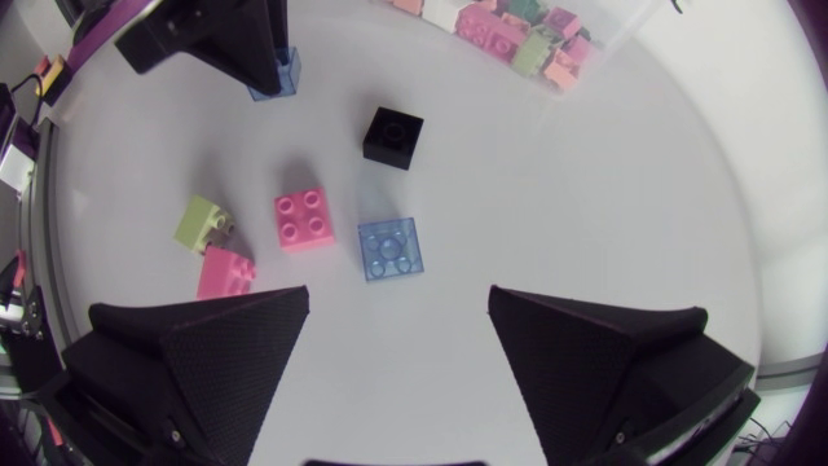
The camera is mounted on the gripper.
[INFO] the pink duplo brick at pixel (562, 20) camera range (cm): 16.3
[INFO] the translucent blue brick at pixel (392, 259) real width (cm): 3.2
